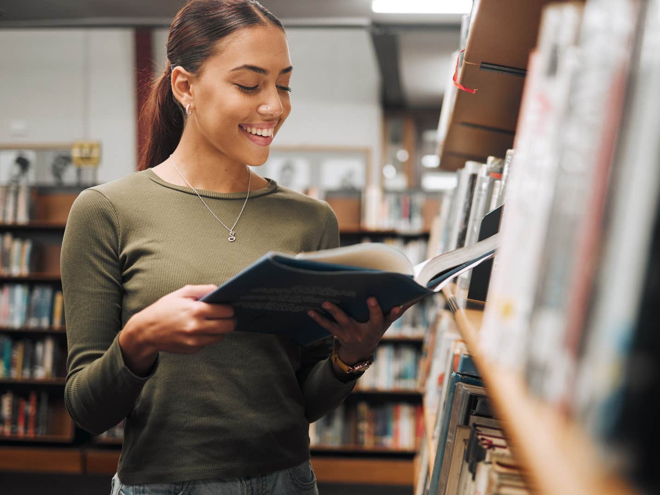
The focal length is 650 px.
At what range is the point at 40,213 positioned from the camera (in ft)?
15.4

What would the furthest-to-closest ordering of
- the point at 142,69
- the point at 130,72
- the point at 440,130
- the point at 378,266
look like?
the point at 130,72 → the point at 440,130 → the point at 142,69 → the point at 378,266

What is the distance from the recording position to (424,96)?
701 centimetres

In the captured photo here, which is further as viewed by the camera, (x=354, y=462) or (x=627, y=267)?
(x=354, y=462)

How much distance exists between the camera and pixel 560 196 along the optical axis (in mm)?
396

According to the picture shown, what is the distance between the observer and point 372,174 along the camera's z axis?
6.34m

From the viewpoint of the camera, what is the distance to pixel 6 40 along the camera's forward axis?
5902 mm

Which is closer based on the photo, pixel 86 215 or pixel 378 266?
pixel 378 266

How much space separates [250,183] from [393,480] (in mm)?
3451

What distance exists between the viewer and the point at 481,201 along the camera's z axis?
4.39 feet

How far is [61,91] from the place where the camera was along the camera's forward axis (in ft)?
19.4

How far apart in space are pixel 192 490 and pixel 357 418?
3.37 meters

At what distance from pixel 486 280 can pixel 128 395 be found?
1.90ft

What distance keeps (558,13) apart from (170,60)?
92cm

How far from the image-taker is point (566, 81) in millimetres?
419

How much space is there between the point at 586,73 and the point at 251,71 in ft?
2.70

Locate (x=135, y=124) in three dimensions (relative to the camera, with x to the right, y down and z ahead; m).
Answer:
(-1.79, -1.13, 5.95)

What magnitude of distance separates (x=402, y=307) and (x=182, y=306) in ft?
1.01

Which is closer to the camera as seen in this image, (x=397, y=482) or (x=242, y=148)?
(x=242, y=148)

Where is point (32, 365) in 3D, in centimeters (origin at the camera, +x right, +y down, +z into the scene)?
(-206, 82, 447)

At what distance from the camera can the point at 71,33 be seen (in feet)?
19.3

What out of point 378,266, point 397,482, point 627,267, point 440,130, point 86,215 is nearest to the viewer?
point 627,267

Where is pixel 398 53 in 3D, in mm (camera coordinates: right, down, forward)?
(534, -1523, 5092)
